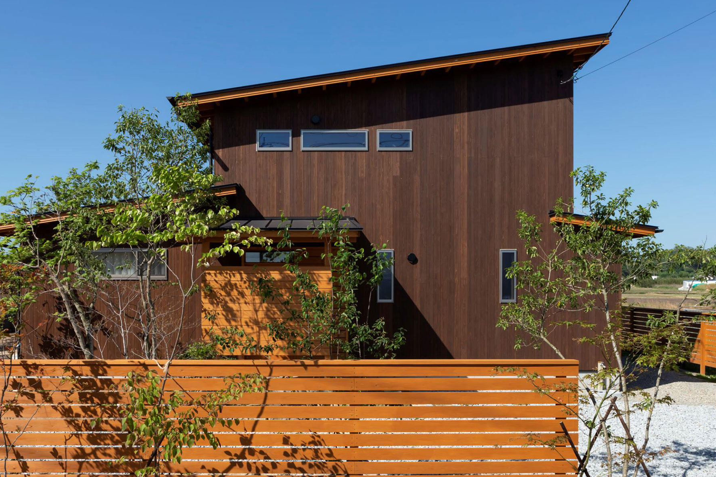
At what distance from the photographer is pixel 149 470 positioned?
133 inches

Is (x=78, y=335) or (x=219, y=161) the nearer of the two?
(x=78, y=335)

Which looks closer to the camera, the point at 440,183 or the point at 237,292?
the point at 237,292

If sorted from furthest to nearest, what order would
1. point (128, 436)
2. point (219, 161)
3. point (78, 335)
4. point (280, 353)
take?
point (219, 161)
point (280, 353)
point (78, 335)
point (128, 436)

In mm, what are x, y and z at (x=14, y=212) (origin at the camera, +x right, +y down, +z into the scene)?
(-4604, -350, 6196)

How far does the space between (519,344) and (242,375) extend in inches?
131

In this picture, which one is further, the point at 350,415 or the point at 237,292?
the point at 237,292

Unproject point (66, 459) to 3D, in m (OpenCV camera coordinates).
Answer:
(-2.29, 1.73, 3.57)

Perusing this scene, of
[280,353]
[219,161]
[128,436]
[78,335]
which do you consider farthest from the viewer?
[219,161]

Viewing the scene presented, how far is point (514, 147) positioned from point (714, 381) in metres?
6.53

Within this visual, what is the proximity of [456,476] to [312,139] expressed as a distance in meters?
7.51

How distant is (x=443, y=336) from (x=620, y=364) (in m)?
5.95

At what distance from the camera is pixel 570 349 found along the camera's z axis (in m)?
9.98

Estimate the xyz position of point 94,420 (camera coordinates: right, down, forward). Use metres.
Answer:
(-2.02, 1.39, 3.52)

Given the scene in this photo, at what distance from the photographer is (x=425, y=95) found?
33.7 feet

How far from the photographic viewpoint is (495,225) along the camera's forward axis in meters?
10.0

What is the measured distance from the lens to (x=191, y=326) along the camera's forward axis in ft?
28.4

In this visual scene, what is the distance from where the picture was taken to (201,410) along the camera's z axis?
367 centimetres

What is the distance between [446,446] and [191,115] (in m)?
7.66

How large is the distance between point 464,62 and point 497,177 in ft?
7.74

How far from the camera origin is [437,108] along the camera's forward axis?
1025 cm

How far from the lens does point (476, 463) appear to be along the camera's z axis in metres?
3.79

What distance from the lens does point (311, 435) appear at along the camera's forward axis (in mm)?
3715
